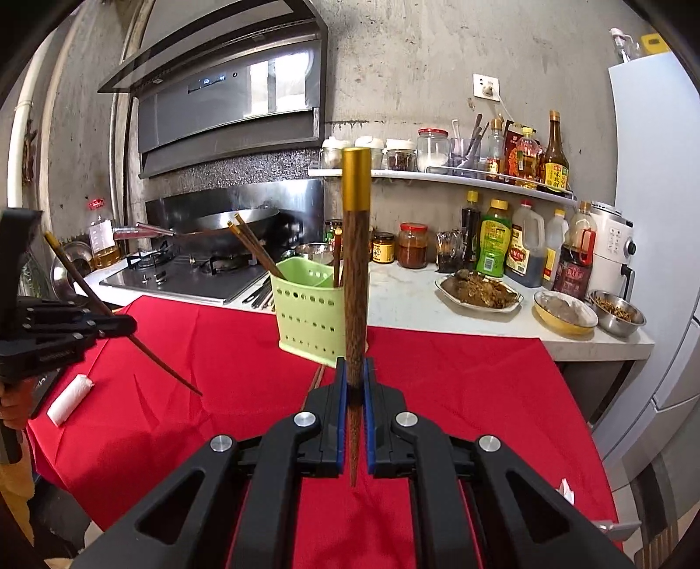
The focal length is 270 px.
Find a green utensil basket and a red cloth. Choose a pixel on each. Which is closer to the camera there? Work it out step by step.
Green utensil basket: at (309, 309), depth ≈ 37.4 cm
Red cloth: at (139, 423), depth ≈ 25.5 cm
Compare the depths: 25.5 < 37.4
Closer: red cloth
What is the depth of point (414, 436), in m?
0.069
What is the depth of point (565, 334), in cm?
45.2
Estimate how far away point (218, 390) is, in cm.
33.8
